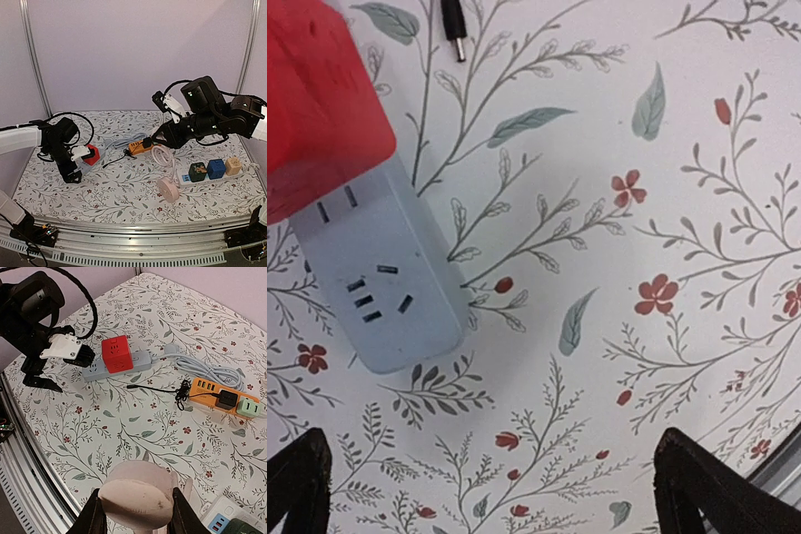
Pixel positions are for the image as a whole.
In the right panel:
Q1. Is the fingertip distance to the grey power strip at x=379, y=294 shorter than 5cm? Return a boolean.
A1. false

